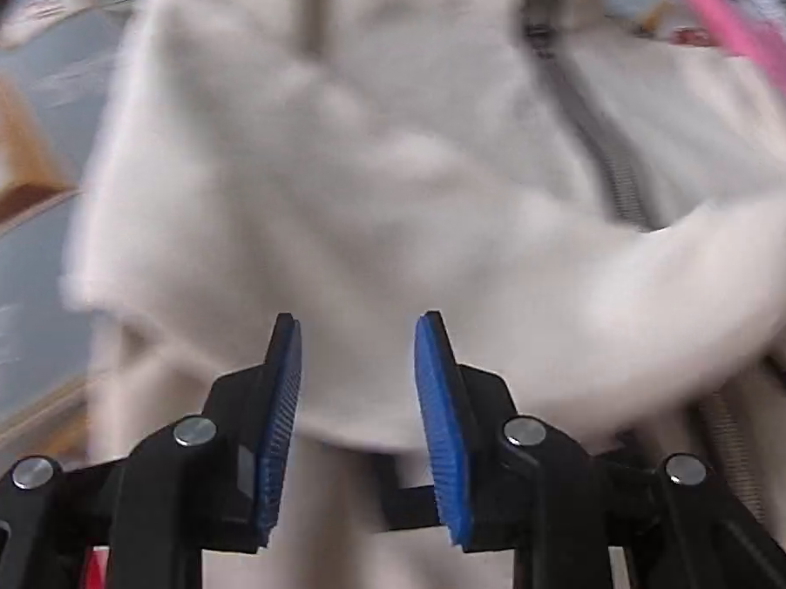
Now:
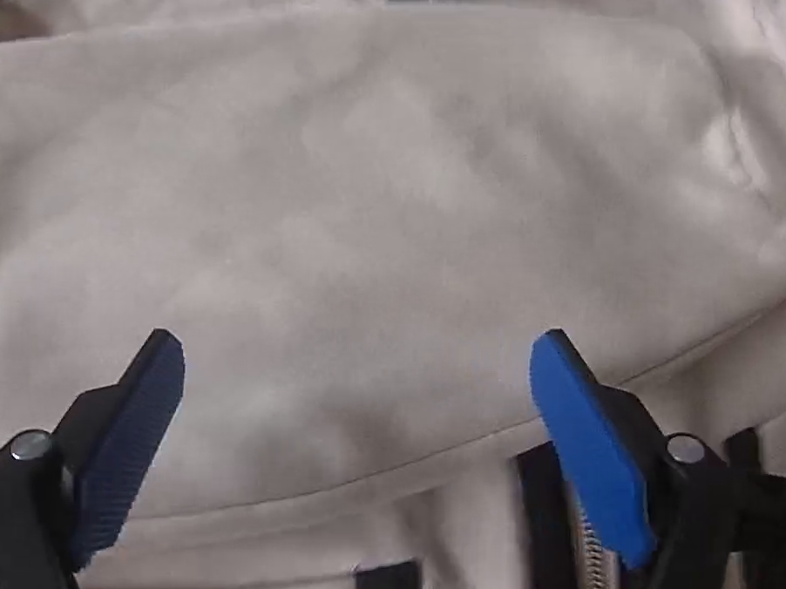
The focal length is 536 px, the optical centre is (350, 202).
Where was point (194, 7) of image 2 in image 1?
[412, 7]
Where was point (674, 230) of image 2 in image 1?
[659, 147]
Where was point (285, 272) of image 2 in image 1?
[491, 115]
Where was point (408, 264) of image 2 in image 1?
[543, 126]
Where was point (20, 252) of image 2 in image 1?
[348, 76]
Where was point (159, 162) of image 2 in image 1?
[419, 61]
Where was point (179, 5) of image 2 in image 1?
[402, 3]
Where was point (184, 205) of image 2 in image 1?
[438, 80]
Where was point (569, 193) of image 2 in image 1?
[609, 120]
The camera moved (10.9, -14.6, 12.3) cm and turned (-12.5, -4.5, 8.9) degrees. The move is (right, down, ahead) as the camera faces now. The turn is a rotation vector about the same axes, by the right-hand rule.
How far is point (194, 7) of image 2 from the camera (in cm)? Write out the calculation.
Match in image 1: (412, 7)
Lens distortion: too large to triangulate
Depth: about 19.6 cm
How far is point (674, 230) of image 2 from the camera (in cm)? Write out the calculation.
Match in image 1: (659, 147)
Lens distortion: too large to triangulate
Depth: about 16.0 cm
